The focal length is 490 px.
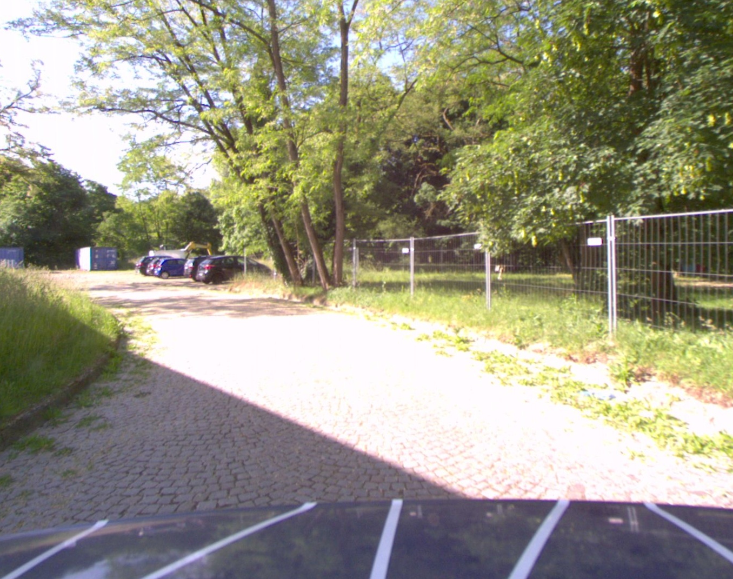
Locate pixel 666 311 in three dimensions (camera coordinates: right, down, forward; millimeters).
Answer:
(6008, 417, 9452)

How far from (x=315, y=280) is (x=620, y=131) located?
520 inches

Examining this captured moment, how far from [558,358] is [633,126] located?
3.77 m

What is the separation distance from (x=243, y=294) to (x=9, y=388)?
1701 centimetres

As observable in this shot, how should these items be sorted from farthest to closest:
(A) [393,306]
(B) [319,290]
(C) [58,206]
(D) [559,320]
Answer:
1. (C) [58,206]
2. (B) [319,290]
3. (A) [393,306]
4. (D) [559,320]

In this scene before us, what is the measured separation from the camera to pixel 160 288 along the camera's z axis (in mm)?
26947

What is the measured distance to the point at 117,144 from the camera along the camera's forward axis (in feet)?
63.1

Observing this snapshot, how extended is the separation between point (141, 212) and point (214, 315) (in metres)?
60.7

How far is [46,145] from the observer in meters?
30.2

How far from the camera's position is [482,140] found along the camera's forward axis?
38.0 metres

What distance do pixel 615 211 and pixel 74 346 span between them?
882cm

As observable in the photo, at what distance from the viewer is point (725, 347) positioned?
24.7 ft

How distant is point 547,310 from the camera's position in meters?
12.4

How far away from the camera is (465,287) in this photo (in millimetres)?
20515

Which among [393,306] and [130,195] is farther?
[130,195]

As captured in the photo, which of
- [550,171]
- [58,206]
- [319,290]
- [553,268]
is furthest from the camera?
[58,206]

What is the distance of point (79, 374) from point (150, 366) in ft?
4.13

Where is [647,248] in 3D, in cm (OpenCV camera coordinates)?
(479, -70, 799)

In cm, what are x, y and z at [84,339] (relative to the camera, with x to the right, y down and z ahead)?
(-514, 87, 956)

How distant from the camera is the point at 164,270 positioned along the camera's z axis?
117ft

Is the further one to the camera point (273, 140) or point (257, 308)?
point (257, 308)

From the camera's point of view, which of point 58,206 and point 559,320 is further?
point 58,206

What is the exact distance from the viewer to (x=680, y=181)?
17.4 ft
